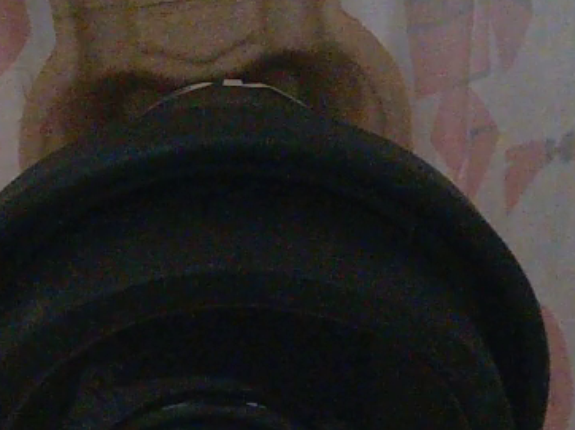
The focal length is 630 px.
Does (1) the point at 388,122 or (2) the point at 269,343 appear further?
(1) the point at 388,122

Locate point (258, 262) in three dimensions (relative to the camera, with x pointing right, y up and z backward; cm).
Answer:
(-0.3, -0.5, -6.2)

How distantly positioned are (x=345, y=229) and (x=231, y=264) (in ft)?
0.050

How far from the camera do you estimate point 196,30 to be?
0.442 feet

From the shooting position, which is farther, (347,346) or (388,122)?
(388,122)

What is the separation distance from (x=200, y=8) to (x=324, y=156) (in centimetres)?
7.6

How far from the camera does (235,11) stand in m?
0.135

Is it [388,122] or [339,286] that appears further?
[388,122]

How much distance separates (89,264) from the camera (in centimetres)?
6.4

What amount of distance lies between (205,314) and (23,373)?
20 mm

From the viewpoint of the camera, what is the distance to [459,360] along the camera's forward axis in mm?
66

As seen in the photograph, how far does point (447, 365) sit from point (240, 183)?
30 mm

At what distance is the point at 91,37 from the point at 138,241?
0.085m

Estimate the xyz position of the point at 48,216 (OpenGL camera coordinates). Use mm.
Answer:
(-27, 0, -70)

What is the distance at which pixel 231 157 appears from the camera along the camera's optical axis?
0.228 feet

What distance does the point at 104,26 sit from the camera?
0.438 feet

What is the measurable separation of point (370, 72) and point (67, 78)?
0.219 ft

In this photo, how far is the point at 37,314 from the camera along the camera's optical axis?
0.203 ft

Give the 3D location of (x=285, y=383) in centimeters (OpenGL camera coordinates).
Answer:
(0.0, -1.9, -6.8)

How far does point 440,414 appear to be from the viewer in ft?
0.231

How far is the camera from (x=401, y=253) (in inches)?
2.83
